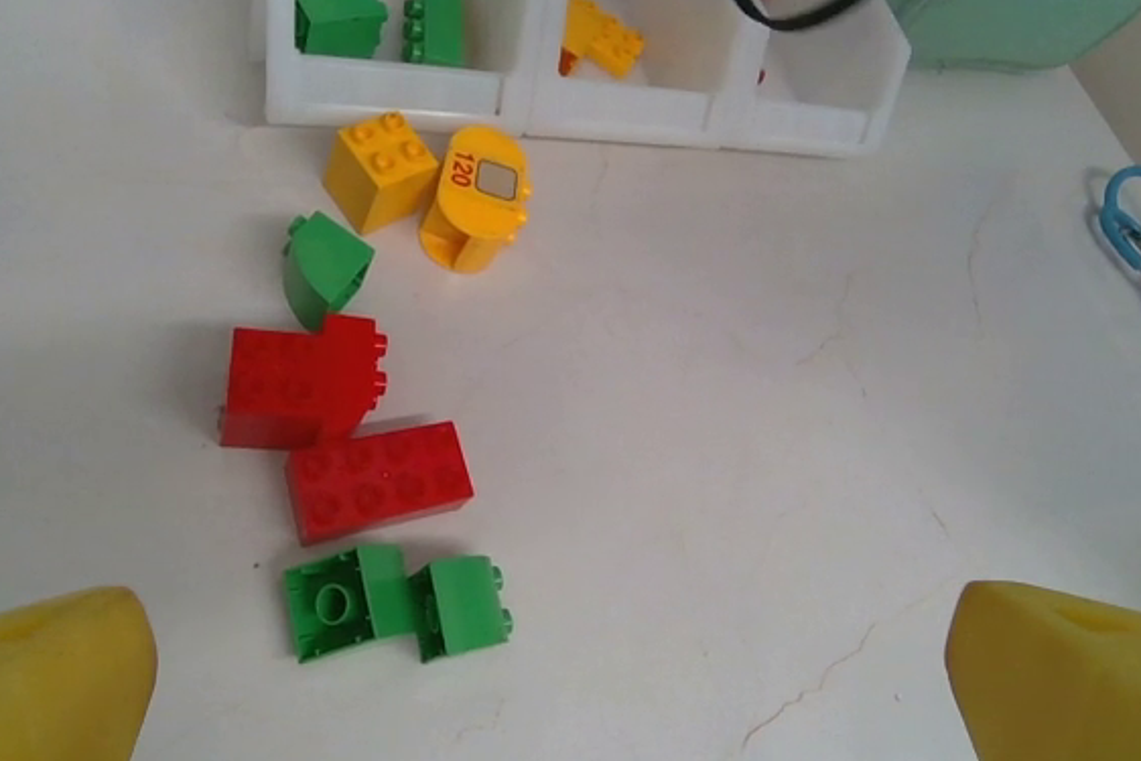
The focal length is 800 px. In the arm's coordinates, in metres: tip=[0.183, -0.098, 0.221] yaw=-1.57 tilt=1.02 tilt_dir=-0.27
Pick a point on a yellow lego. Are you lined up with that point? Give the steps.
Yellow lego: at (603, 37)
Spot straight below the gripper: (298, 724)
Gap right in the picture ≈ 0.121 m
Gap up in the picture ≈ 0.361 m
Picture right, in the arm's axes = (cos(yaw), sin(yaw)) = (cos(-1.57), sin(-1.57)) = (0.001, -1.000)
Picture up, in the arm's axes = (-sin(yaw), cos(yaw)) = (1.000, 0.001)
Move = gap right · picture right + gap up · picture up = 0.121 · (0.001, -1.000) + 0.361 · (1.000, 0.001) = (0.361, -0.121) m
Goal = tip + move = (0.183, -0.098) + (0.361, -0.121) = (0.544, -0.219) m
Distance to move = √(0.361² + (-0.121)²) = 0.381 m
Lined up (within 0.02 m)? 0.381 ≥ 0.02, so no
